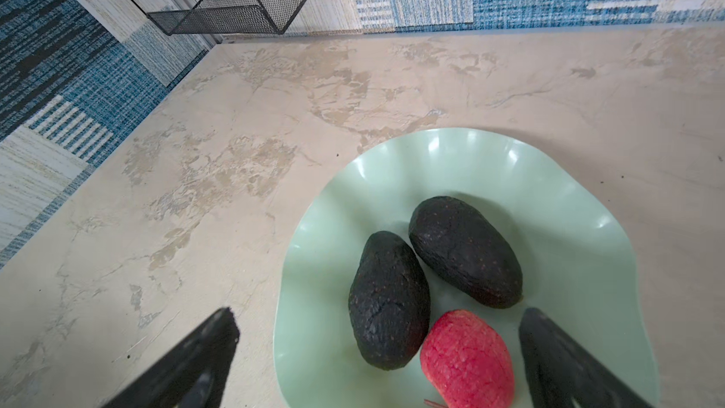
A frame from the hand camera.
Which way is the wavy pale green bowl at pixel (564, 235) from the fingertips, left or right, and how far?
A) left 4.8 inches
B) right 4.8 inches
B)
After going 1 inch forward, am I still short of the dark avocado at pixel (389, 303)?
A) No
B) Yes
B)
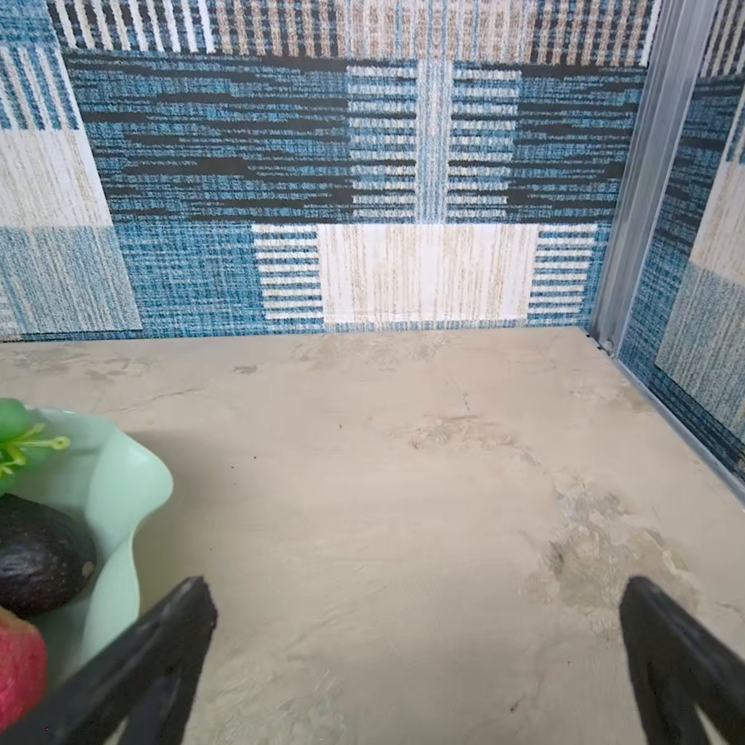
Which way is the wavy pale green bowl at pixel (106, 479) from the fingertips, left or right, and how far?
A) left 6.3 inches
B) right 6.3 inches
A)
After going 6 inches forward, am I still short of the wavy pale green bowl?
A) Yes
B) No
B)
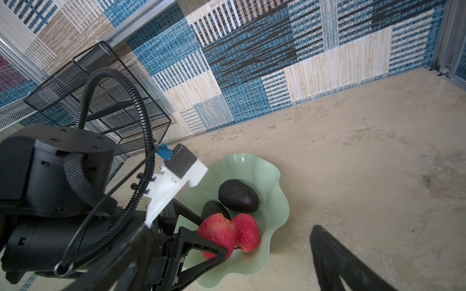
Which way is the fruit bowl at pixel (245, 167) from the fingertips, left or right, and how far?
A) left 1.4 inches
B) right 1.4 inches
B)
After going 3.5 inches forward, am I still short of the dark avocado at pixel (238, 197)?
A) No
B) Yes
B)
